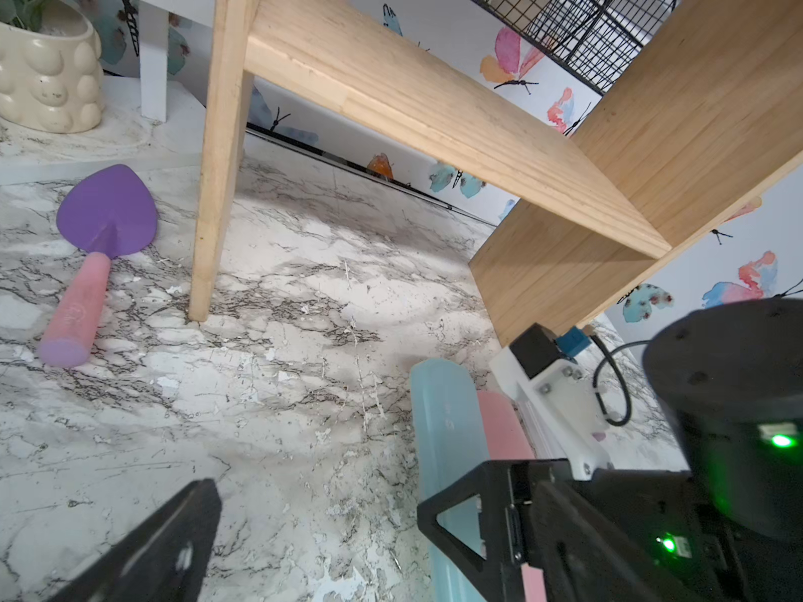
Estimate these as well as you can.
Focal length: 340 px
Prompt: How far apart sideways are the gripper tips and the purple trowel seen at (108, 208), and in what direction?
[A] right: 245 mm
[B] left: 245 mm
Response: B

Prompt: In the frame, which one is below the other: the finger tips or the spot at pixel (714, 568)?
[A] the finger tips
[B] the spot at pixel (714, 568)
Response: B

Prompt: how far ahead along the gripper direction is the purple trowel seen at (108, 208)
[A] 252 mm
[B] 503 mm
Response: A

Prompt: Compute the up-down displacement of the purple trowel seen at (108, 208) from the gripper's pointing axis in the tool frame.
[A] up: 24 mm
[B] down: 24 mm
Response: A

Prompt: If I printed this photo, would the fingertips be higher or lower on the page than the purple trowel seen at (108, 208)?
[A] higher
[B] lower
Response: B

